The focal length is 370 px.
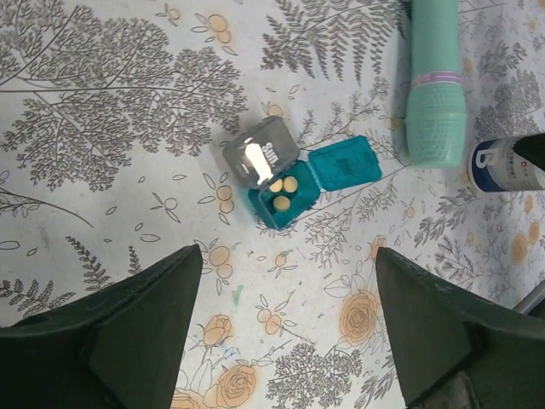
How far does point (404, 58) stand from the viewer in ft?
0.958

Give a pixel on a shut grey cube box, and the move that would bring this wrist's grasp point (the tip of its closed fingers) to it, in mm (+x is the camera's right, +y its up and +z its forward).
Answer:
(261, 152), offset (-11, 48, 52)

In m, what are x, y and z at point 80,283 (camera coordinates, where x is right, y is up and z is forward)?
(-0.092, -0.038, 0.179)

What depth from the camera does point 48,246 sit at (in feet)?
0.564

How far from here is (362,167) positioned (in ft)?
0.664

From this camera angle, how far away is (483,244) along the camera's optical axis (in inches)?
14.46

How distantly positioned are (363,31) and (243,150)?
0.147 meters

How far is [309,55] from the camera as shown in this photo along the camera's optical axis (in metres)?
0.243

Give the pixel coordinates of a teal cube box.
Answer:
(290, 209)

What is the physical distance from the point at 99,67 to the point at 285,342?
193 mm

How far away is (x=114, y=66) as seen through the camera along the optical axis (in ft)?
0.601

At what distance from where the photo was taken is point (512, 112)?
1.271ft

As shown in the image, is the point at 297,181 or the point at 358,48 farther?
the point at 358,48

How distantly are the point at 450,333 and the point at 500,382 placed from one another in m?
0.019

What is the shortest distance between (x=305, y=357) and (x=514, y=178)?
0.775ft

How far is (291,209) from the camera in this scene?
22.7cm

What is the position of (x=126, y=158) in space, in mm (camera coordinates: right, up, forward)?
(-73, 23, 188)

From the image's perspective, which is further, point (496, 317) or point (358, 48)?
point (358, 48)

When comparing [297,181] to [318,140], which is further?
[318,140]
